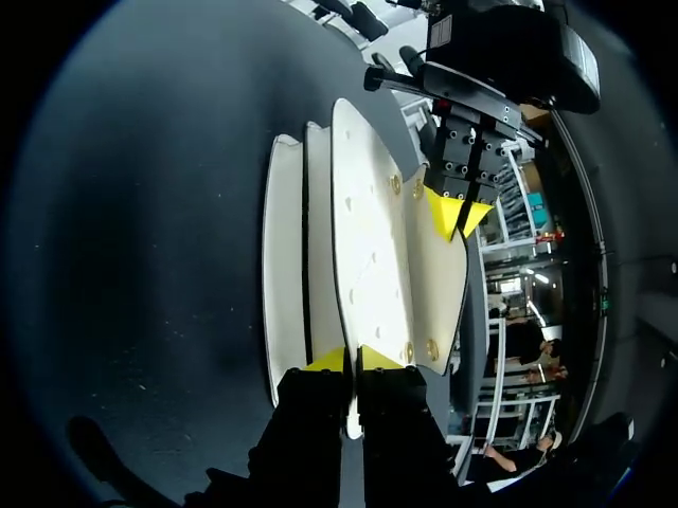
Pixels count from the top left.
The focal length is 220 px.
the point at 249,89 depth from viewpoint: 13.0 cm
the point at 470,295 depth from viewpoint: 86.6 cm
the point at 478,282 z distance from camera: 112.3 cm
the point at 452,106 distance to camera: 9.9 cm
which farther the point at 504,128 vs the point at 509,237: The point at 509,237
